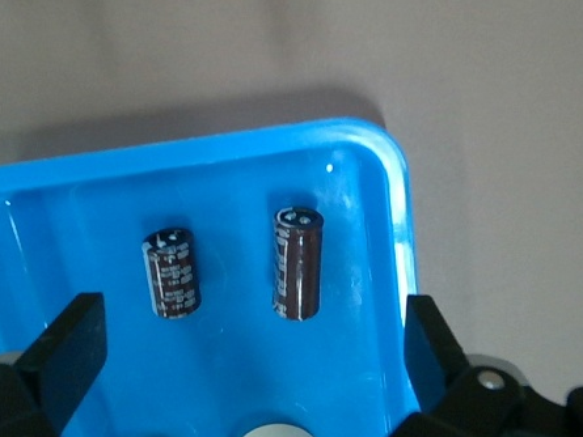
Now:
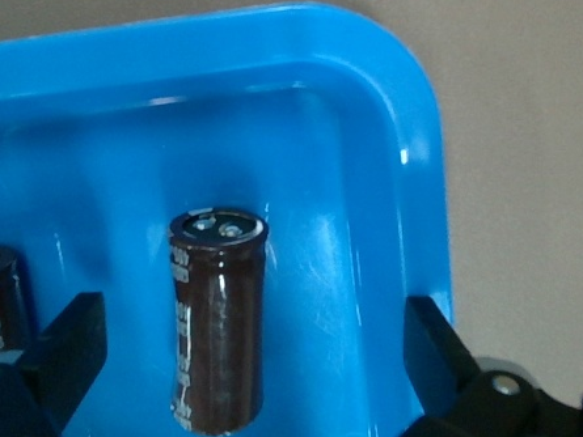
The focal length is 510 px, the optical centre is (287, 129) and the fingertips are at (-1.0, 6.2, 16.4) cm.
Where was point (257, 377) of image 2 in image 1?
[317, 292]
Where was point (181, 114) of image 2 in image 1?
[275, 162]
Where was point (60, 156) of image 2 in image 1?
[210, 185]
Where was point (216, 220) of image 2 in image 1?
[296, 214]
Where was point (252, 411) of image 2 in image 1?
[314, 309]
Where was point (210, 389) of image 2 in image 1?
[295, 297]
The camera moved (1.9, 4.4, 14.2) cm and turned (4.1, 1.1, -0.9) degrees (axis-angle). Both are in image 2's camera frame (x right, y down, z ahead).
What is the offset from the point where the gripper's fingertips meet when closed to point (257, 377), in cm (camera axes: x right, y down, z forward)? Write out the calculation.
Match in image 1: (317, 292)
Lens distortion: small
Corrected for the turn = (317, 292) rotated by (-4.1, -1.1, 0.9) degrees = (305, 333)
Parallax in x = 305 − 257 = 48 px
Pixels from centre = 305 − 287 = 18 px
Depth = (focal length × move right − pixels from centre × move ahead) / parallax = (510 × 1.9 − 18 × 14.2) / 48 = (969 − 255.6) / 48 = 713.4 / 48 = 14.9 cm
Right of the camera = (x − centre x) × depth / focal length = (257 − 287) × 14.9 / 510 = -0.9 cm
Down from the camera = (y − centre y) × depth / focal length = (377 − 129) × 14.9 / 510 = 7.2 cm
Offset = (right, down, depth) − fingertips = (-0.9, 7.2, 14.9) − (-1.0, 6.2, 16.4) = (0.1, 1.0, -1.5) cm
Would closing now pinch that exact spot? yes
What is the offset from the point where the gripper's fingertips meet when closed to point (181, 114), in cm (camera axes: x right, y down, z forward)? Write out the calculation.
Match in image 1: (275, 162)
Lens distortion: small
Corrected for the turn = (275, 162) rotated by (-4.1, -1.1, 0.9) degrees = (264, 199)
Parallax in y = 199 − 114 = 85 px
Pixels from centre = 199 − 129 = 70 px
Depth = (focal length × move down − pixels from centre × move ahead) / parallax = (510 × 4.4 − 70 × 14.2) / 85 = (2244 − 994) / 85 = 1250 / 85 = 14.7 cm
Right of the camera = (x − centre x) × depth / focal length = (181 − 287) × 14.7 / 510 = -3.1 cm
Down from the camera = (y − centre y) × depth / focal length = (114 − 129) × 14.7 / 510 = -0.4 cm
Offset = (right, down, depth) − fingertips = (-3.1, -0.4, 14.7) − (-1.0, 6.2, 16.4) = (-2.1, -6.6, -1.7) cm
Would closing now pinch that exact spot? no
